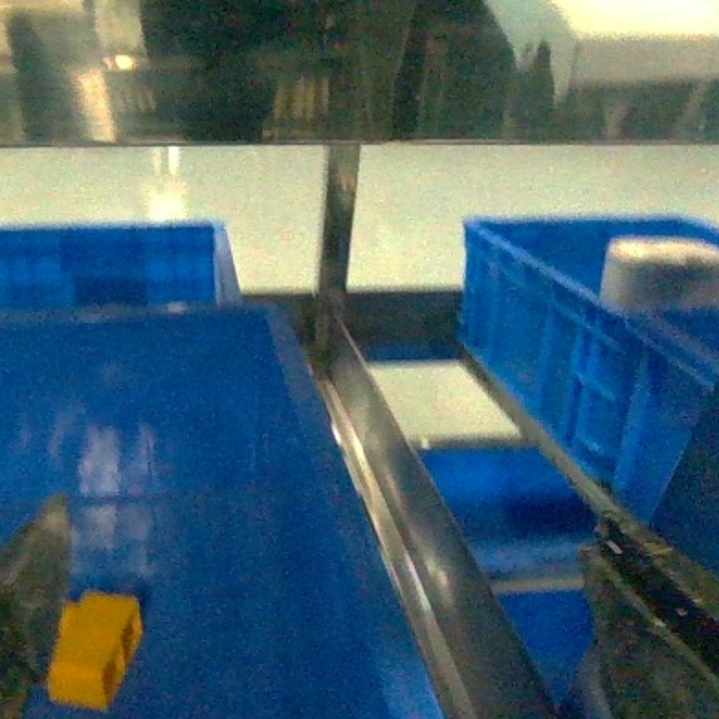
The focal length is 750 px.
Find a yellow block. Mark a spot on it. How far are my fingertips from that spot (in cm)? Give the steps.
Where the fingertips would meet: at (322, 548), depth ≈ 10.0 cm
Yellow block: at (99, 637), depth ≈ 45.5 cm
Ahead = object depth - fingertip depth = 45.5 - 10.0 = 35.5 cm
Right of the fingertips ≈ -10.5 cm
Down from the fingertips ≈ 13.5 cm
Straight-line distance = √(ahead² + right² + down²) = √(35.5² + (-10.5)² + 13.5²) = 39.4 cm
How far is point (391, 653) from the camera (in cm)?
27.5
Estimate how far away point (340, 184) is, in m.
0.880
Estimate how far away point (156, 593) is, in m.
0.529
